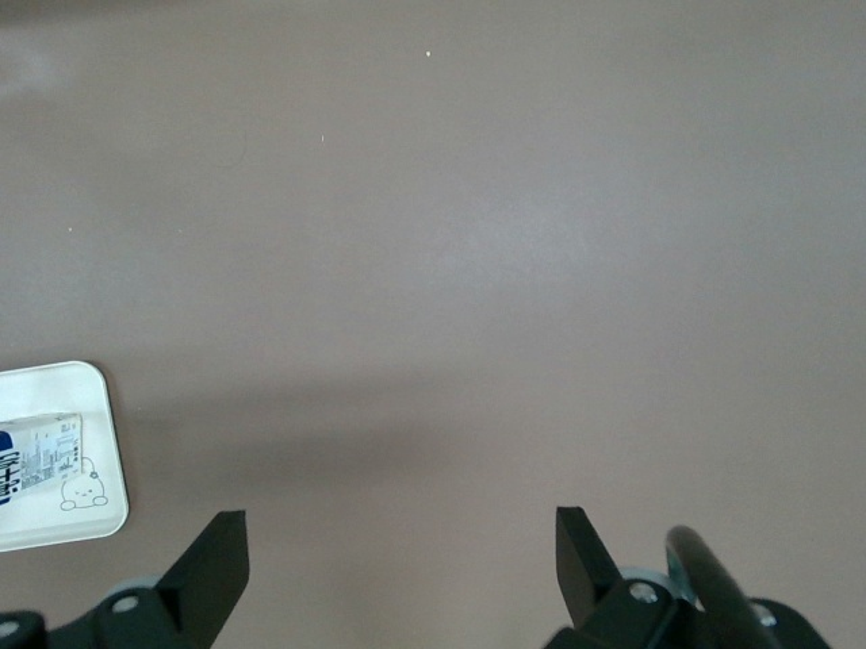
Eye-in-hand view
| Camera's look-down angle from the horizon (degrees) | 86 degrees |
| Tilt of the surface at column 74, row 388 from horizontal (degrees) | 0 degrees |
